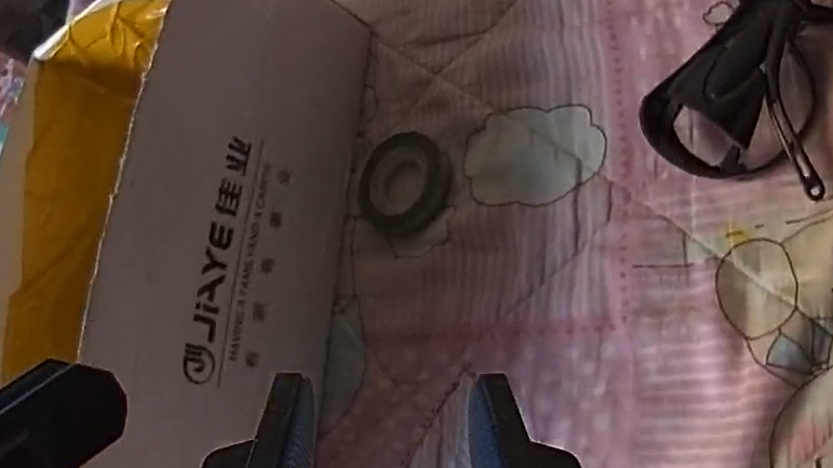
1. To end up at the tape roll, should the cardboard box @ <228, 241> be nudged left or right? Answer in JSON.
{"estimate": "right"}
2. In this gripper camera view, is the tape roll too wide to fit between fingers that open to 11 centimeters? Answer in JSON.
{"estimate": false}
